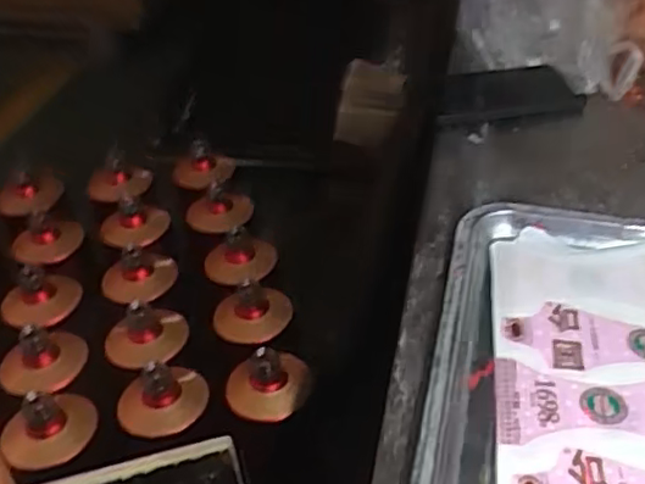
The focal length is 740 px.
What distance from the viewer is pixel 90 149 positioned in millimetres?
1291

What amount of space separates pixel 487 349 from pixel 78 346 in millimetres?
473

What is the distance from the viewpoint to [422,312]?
47.4 cm

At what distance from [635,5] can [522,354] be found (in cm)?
41.3

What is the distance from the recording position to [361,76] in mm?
898

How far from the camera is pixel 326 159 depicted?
1.62 metres

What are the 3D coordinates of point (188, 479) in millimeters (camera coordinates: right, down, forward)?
(-93, 167, 524)

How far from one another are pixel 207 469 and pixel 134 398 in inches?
6.85

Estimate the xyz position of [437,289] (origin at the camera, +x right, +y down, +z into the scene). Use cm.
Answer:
(7.6, 3.2, 48.6)

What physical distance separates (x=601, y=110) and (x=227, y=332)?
1.410 feet

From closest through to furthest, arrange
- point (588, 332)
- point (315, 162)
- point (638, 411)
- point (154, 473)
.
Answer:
1. point (638, 411)
2. point (588, 332)
3. point (154, 473)
4. point (315, 162)

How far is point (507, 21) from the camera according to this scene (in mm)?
723

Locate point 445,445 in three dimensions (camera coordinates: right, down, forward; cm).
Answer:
(6.4, 10.6, 37.7)

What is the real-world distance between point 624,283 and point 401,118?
0.50 m

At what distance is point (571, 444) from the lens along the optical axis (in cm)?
38.9

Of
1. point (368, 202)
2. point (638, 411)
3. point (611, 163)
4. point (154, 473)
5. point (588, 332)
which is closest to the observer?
point (638, 411)

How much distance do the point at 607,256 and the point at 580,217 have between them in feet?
0.12

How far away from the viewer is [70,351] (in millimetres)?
754

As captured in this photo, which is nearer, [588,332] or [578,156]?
[588,332]

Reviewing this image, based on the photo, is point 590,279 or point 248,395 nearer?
point 590,279

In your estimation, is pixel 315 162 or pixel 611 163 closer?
pixel 611 163

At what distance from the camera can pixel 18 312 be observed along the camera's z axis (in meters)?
0.83

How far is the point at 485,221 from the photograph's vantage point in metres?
0.52
